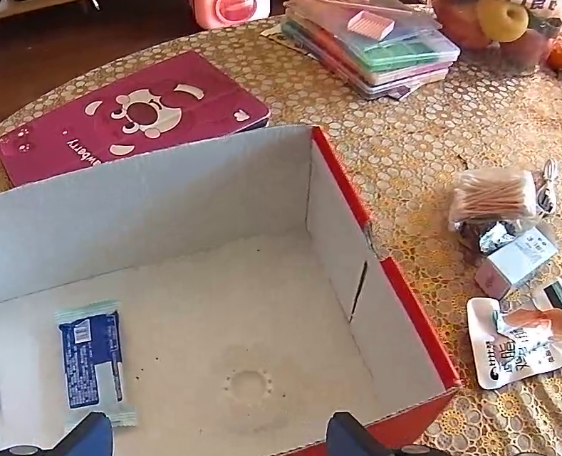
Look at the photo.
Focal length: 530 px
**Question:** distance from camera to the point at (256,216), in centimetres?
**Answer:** 42.2

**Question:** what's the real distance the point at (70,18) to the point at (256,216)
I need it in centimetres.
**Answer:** 163.2

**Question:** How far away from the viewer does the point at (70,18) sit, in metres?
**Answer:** 1.689

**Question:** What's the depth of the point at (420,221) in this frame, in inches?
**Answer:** 18.4

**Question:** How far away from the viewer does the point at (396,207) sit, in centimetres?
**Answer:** 47.7

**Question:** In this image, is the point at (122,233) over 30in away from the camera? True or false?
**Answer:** False.

